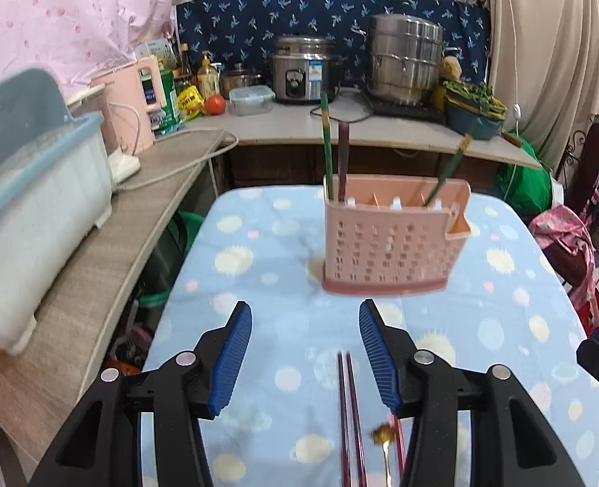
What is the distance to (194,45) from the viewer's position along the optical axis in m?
0.94

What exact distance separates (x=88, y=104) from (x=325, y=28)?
0.98 meters

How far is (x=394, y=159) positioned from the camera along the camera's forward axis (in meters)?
0.81

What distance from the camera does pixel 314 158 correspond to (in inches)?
32.85

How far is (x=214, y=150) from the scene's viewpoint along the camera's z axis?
0.60 m

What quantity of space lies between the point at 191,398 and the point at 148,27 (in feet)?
4.10

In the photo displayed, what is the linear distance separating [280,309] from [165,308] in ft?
0.56

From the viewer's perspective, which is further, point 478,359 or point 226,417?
point 478,359

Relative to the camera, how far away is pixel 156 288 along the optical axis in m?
0.59

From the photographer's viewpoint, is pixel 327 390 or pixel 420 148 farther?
pixel 420 148

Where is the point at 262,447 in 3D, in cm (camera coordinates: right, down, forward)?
(-3.9, 21.2, 22.1)

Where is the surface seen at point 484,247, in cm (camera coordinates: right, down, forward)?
(33.2, 1.0, 40.8)

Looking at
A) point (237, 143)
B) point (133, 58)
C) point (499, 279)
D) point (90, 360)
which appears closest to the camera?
point (90, 360)

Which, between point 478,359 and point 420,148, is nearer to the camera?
point 478,359

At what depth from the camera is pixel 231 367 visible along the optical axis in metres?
0.09

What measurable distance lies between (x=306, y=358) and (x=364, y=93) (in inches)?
37.47

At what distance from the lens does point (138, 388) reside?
6.7 cm

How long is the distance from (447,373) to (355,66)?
129.5 cm

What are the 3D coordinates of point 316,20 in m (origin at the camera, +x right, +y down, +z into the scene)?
(0.068, -0.937, 0.856)

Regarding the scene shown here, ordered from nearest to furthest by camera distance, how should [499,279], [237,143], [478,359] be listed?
[478,359], [499,279], [237,143]

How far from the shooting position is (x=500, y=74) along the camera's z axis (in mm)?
783

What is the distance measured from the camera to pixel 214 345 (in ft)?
0.29

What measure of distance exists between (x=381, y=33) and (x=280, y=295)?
849 millimetres
